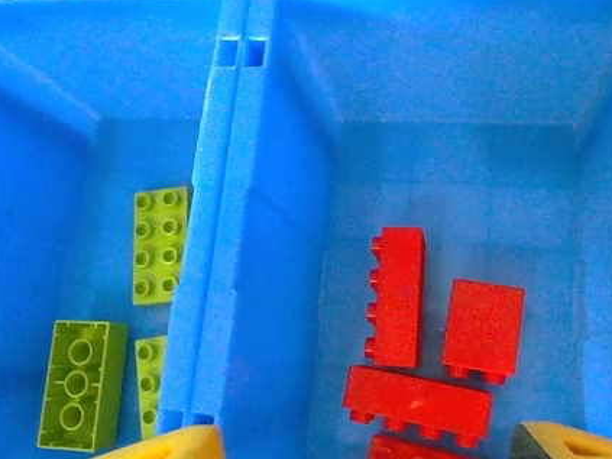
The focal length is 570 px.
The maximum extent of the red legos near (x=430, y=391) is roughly 6.4cm.
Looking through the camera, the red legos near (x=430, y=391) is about 24.6cm away.
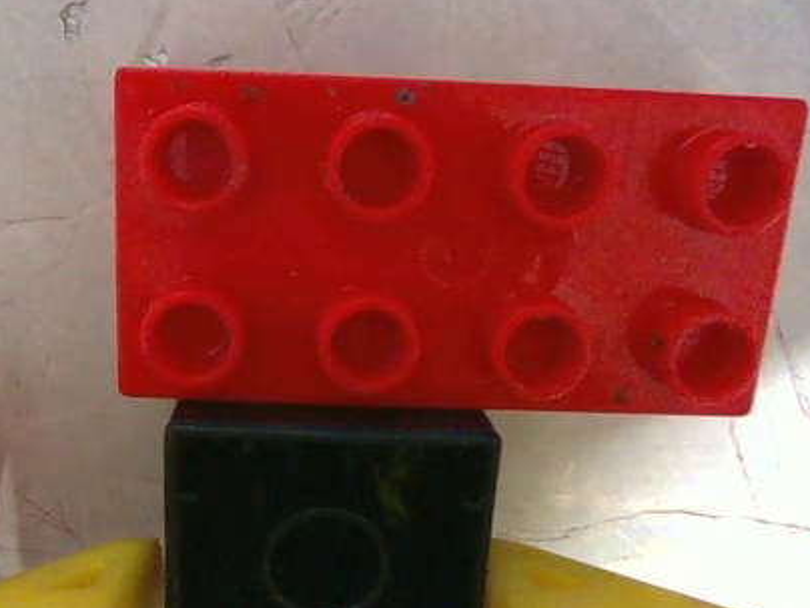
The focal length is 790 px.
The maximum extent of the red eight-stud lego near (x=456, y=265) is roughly 6.3cm.
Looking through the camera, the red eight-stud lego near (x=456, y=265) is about 7.4cm away.
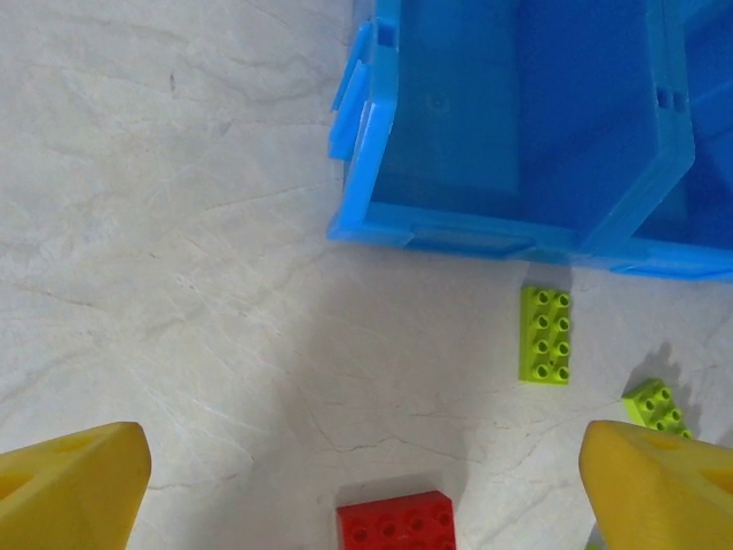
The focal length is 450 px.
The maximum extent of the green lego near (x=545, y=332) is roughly 6.2cm.
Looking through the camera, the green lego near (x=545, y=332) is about 29.6cm away.
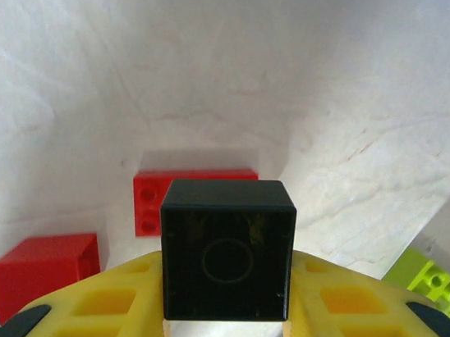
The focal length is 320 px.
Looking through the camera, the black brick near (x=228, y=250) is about 8.0cm away.
